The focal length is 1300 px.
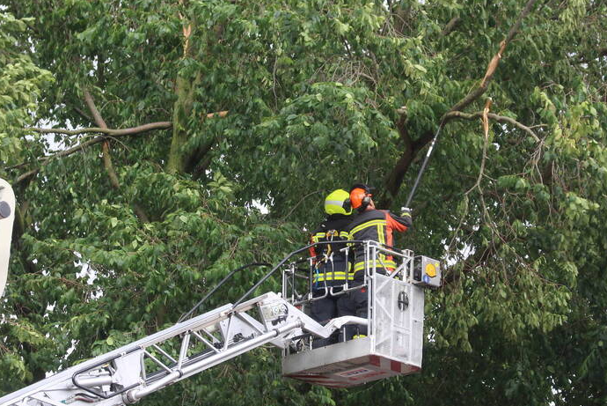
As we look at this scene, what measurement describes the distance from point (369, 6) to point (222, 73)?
2379 millimetres

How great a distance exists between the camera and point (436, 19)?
1707cm

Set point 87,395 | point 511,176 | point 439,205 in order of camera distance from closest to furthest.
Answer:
point 87,395 < point 511,176 < point 439,205

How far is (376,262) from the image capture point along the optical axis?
1218 cm

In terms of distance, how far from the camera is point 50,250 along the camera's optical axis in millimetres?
15646

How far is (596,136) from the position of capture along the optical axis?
14.3m

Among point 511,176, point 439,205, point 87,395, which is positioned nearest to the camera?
point 87,395

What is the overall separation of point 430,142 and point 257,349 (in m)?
3.59

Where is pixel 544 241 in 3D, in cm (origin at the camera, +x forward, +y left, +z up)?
(1550, -288, -46)

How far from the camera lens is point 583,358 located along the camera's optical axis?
18.3m

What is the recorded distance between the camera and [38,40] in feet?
61.8

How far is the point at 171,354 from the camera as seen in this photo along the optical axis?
13.2 meters

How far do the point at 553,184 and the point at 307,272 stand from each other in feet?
11.0

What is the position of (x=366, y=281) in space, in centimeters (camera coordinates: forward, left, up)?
(1213, -59, -73)

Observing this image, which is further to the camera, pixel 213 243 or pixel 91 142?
pixel 91 142

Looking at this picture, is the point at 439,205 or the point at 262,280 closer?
the point at 262,280

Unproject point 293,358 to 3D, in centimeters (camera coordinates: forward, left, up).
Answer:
(1235, 10, -146)

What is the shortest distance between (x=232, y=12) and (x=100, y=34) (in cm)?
221

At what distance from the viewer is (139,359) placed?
37.9 feet

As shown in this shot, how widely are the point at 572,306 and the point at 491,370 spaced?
185 cm

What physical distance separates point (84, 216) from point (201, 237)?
1793 mm

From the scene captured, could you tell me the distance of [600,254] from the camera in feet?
57.9

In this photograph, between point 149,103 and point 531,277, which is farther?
point 149,103
